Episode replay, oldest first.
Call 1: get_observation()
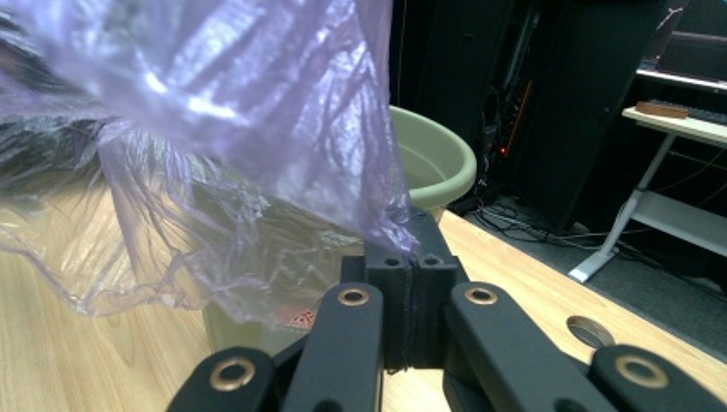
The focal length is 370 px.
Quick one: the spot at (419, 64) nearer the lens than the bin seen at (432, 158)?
No
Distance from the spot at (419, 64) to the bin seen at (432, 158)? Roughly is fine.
Roughly 144 centimetres
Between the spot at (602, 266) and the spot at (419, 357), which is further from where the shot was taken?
The spot at (602, 266)
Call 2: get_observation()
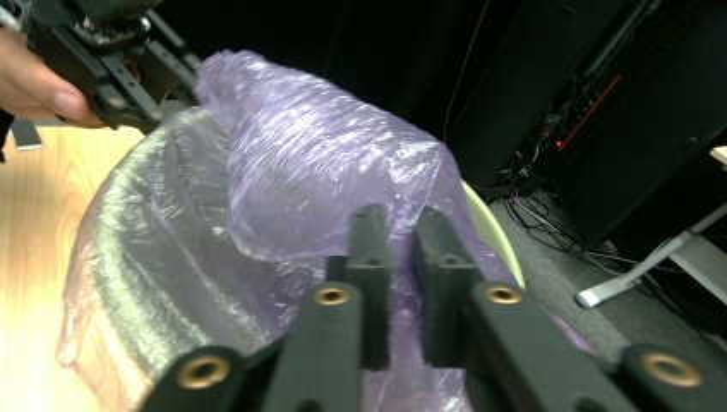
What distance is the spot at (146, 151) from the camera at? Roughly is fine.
Roughly 18 centimetres
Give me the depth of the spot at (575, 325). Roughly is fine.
Roughly 144 centimetres
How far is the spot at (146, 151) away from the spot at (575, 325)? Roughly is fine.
Roughly 164 centimetres
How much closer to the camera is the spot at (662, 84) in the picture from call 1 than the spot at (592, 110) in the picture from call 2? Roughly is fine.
27 centimetres
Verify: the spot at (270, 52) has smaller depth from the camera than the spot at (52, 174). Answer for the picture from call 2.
No
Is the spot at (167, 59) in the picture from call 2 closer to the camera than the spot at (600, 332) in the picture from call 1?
Yes
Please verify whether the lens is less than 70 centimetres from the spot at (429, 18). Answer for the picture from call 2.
No
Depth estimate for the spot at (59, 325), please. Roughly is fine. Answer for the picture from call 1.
Roughly 31 centimetres
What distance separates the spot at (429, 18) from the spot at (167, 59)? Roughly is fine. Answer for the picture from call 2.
Roughly 134 centimetres
